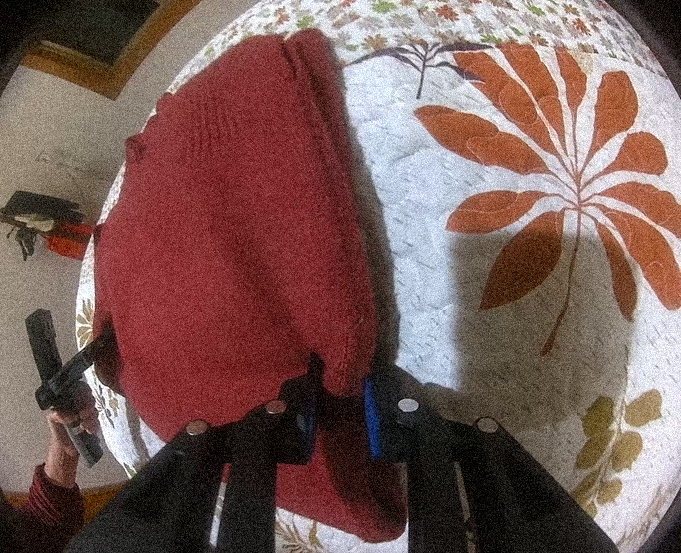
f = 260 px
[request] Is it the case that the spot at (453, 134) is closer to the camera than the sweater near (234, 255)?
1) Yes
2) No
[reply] 1) Yes
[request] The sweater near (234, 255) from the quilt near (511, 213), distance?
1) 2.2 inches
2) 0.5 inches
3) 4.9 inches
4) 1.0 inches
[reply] 3) 4.9 inches
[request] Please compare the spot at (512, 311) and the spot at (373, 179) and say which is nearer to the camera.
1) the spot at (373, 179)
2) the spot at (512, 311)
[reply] 2) the spot at (512, 311)
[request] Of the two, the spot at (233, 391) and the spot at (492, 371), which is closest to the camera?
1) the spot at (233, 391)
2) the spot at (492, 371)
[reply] 2) the spot at (492, 371)
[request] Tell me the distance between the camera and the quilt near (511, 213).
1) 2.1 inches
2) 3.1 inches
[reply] 2) 3.1 inches
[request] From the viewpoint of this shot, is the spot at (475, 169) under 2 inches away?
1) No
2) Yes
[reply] 1) No
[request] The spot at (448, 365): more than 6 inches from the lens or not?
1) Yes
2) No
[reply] 2) No
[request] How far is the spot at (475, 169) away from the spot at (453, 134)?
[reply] 0.7 inches
